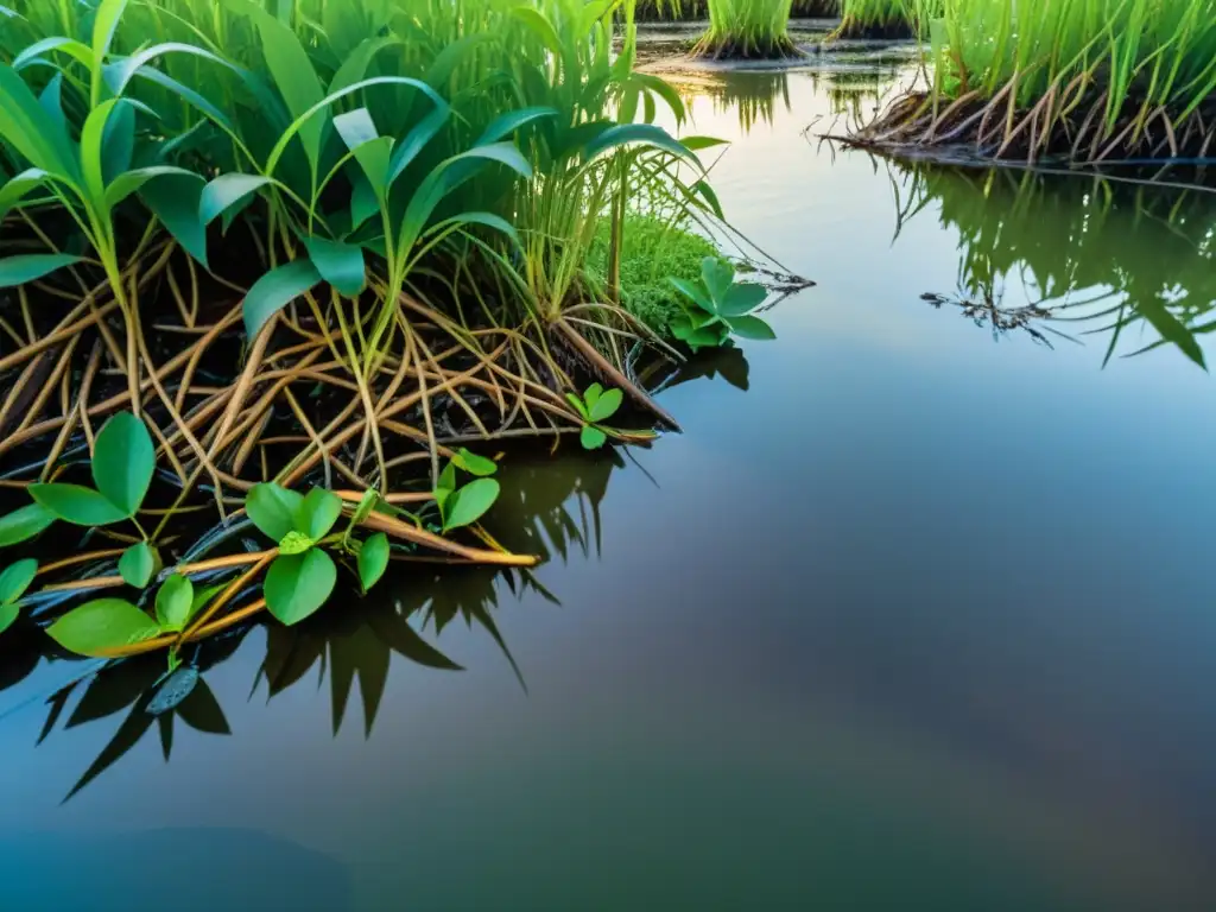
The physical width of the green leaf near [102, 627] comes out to 4.4 centimeters.
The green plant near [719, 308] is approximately 11.7 centimeters in width.
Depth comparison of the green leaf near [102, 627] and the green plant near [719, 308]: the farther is the green plant.
